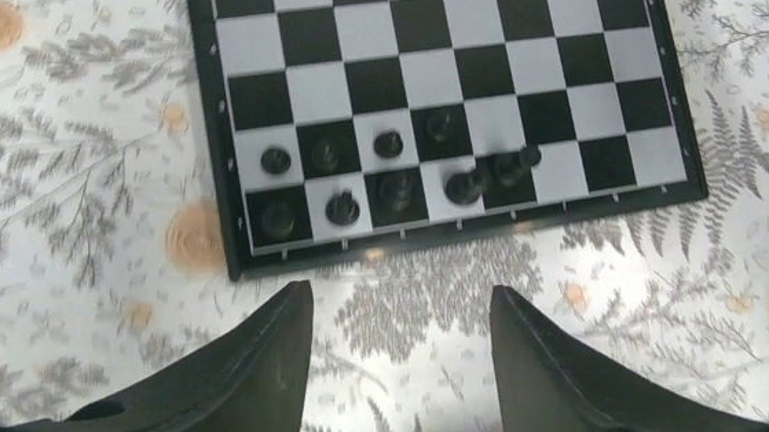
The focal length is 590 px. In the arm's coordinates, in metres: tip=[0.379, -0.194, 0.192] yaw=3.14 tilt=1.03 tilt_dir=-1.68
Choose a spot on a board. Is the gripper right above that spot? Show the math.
Board: at (403, 8)
Going straight down, the gripper lands at: (351, 304)
Offset right in the image ~ 0.025 m
Offset up in the image ~ 0.166 m
Image right, in the arm's axes = (cos(yaw), sin(yaw)) = (cos(3.14), sin(3.14)) = (-1.000, 0.002)
Image up, in the arm's axes = (-sin(yaw), cos(yaw)) = (-0.002, -1.000)
Move = offset right * image right + offset up * image up = 0.025 * (-1.000, 0.002) + 0.166 * (-0.002, -1.000) = (-0.025, -0.166) m
Target = tip + move = (0.379, -0.194) + (-0.025, -0.166) = (0.354, -0.360) m
Length of the move = sqrt((-0.025)**2 + (-0.166)**2) = 0.168 m
Lined up (within 0.02 m)? 0.168 >= 0.02, so no
